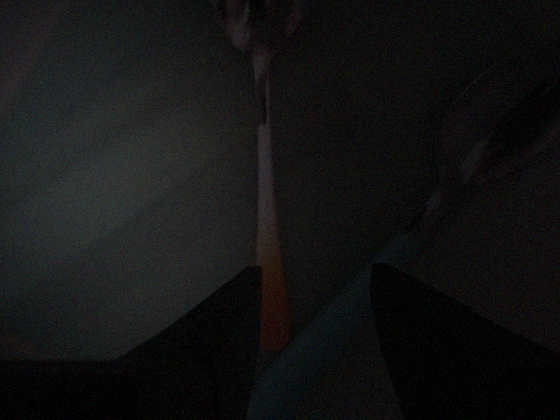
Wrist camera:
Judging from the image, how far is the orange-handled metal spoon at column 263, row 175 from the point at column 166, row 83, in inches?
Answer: 2 inches
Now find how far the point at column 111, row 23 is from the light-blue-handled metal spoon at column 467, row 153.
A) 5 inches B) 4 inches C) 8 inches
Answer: A
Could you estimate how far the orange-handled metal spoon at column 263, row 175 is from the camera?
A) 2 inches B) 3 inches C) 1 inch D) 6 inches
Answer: D
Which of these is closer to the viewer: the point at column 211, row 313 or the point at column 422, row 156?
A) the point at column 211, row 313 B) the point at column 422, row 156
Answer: A
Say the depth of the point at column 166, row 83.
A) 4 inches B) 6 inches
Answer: B
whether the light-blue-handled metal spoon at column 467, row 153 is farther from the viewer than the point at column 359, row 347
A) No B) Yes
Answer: A
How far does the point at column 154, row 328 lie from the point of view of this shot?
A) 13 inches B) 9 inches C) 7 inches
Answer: C
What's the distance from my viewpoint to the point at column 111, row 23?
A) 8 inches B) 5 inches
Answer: B
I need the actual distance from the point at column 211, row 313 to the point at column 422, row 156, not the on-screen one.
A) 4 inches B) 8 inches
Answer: A
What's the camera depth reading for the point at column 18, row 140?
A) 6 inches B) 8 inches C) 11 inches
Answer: A
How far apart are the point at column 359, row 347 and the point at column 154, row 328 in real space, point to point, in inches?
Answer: 4 inches
